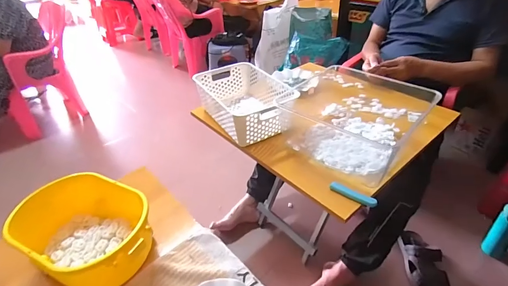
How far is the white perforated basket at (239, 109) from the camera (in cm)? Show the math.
Endpoints: (193, 75), (285, 129)
Actual size ≈ 32.5 cm
Size in the image = √((285 - 193)² + (129 - 75)²) = 107 px
Focal length ≈ 300 px
Distance from the camera = focal length × actual size / size in the image = 300 × 32.5 / 107 = 91.1 cm
